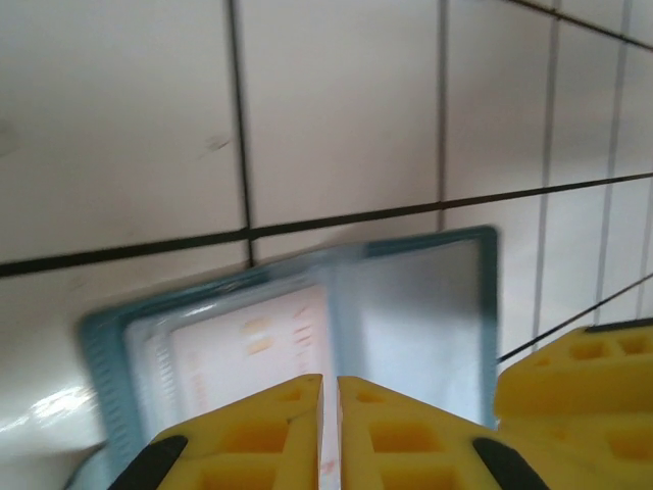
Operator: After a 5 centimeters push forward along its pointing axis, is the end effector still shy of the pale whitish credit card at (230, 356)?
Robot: no
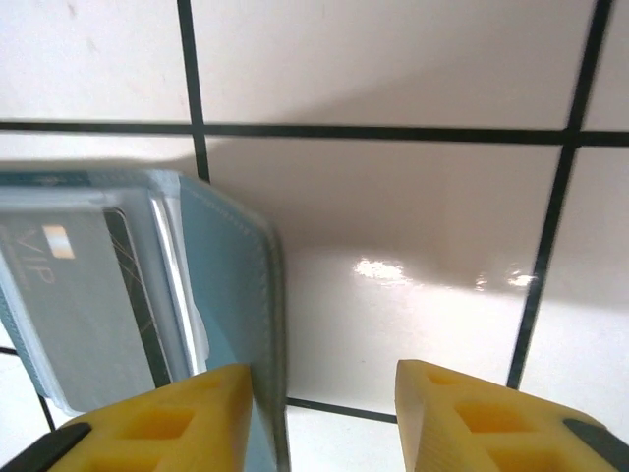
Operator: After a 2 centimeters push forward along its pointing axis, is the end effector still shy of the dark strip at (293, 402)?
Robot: yes
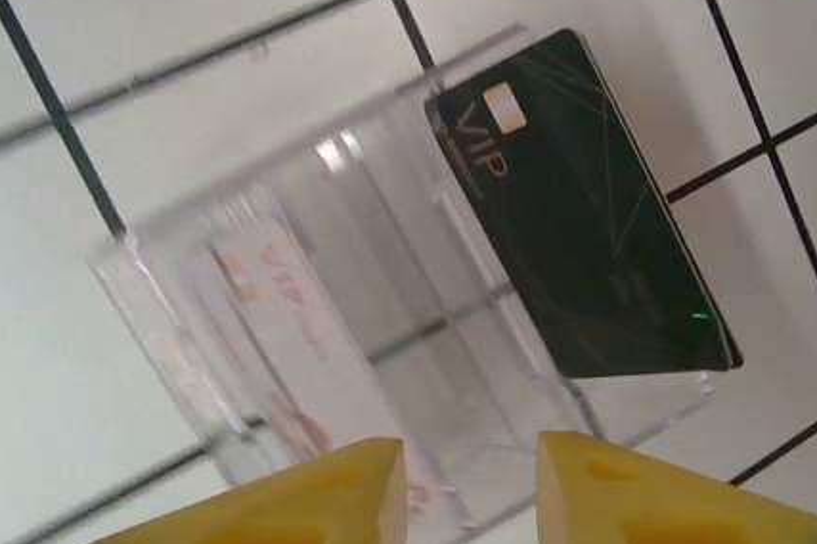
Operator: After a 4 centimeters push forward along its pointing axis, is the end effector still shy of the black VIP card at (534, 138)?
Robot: yes
